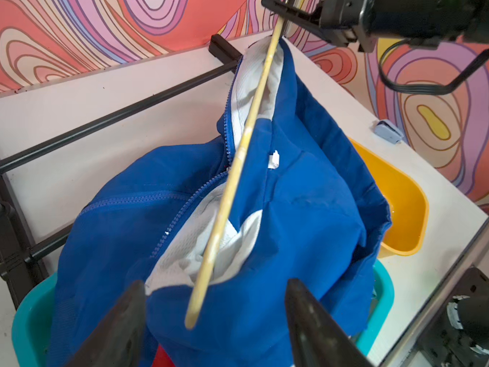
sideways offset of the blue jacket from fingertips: right by 7.2 centimeters
